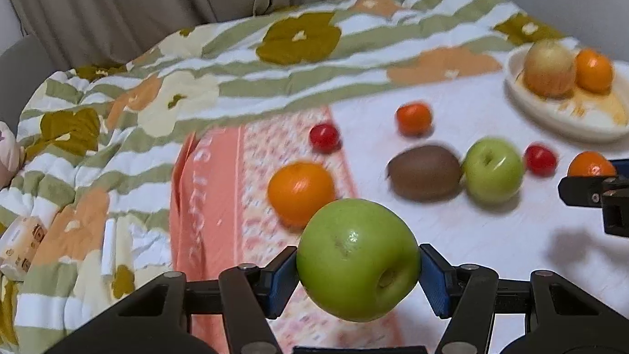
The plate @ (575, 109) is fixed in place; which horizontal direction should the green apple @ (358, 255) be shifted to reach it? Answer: right
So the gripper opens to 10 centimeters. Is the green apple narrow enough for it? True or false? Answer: true
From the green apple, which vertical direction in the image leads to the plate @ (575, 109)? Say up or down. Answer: up
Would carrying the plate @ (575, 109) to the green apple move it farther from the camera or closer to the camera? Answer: closer
